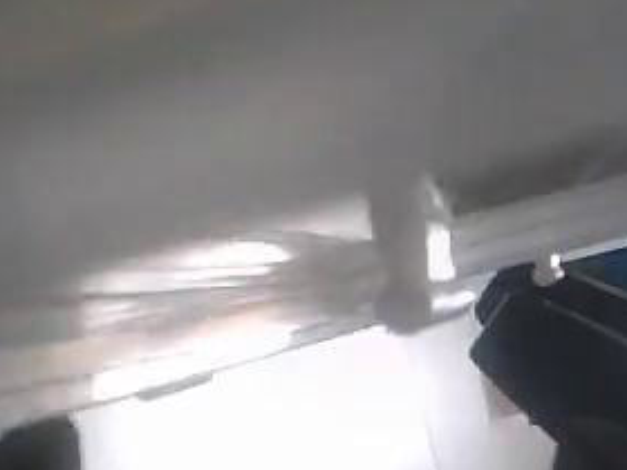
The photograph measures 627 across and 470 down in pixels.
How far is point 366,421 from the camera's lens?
0.75m

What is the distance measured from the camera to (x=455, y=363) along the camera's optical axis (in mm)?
1082

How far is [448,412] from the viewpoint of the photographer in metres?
1.00

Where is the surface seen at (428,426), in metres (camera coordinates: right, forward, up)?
(0.096, 0.913, -0.160)

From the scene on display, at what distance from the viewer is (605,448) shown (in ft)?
0.36

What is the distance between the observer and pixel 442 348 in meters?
1.05

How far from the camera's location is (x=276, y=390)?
0.61 m

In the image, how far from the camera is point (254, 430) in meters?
0.56

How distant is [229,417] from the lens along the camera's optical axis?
53.9 centimetres

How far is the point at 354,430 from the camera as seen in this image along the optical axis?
72.1 centimetres

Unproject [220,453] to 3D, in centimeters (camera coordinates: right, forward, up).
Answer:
(-4.4, 51.9, -10.3)
